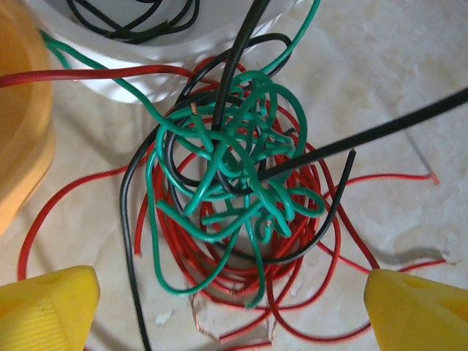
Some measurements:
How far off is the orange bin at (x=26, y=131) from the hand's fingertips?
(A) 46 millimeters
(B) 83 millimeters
(B) 83 millimeters
